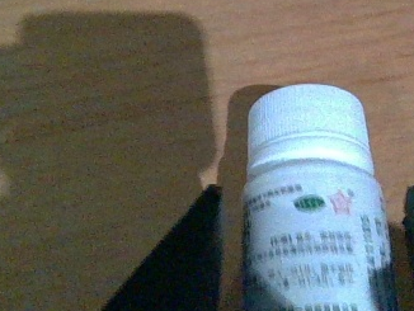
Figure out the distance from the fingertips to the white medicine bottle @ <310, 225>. 1.3cm.
